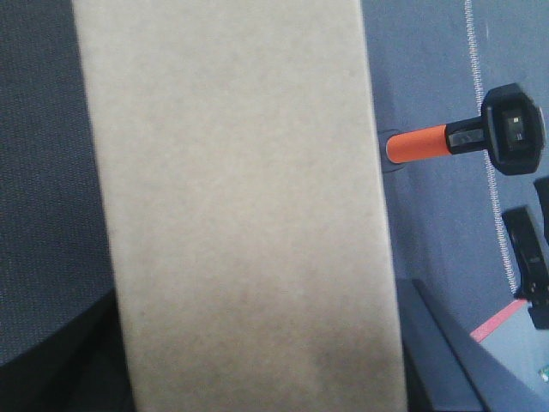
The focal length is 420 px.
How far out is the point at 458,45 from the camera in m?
0.669

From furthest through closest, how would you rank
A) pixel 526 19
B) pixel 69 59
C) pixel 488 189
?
pixel 526 19 > pixel 488 189 > pixel 69 59

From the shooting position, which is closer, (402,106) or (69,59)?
(69,59)

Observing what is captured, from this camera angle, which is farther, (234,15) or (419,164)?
(419,164)

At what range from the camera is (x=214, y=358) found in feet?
0.242

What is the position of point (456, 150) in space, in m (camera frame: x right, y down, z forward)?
(0.199, -0.040, 0.438)

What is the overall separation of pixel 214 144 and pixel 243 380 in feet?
0.135

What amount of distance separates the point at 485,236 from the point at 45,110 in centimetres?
62.8

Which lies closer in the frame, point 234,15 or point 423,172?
point 234,15

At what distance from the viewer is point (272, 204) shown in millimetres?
74

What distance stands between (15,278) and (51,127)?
0.095 meters

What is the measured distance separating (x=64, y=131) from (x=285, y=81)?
245 mm

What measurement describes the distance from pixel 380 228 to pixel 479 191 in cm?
67.6

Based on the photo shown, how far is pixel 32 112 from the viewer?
267mm

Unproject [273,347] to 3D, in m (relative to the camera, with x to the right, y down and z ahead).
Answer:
(0.002, 0.027, 0.073)

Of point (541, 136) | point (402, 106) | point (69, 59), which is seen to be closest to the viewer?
point (69, 59)

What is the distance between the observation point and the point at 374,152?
0.242 feet

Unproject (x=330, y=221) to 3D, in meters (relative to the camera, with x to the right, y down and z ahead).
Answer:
(0.012, 0.005, 0.073)

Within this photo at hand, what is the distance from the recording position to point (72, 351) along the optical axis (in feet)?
0.237

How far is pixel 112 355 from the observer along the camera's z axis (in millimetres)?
83

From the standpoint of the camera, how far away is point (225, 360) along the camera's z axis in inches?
2.91

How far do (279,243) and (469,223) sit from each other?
642 millimetres

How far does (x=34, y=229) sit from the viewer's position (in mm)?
263
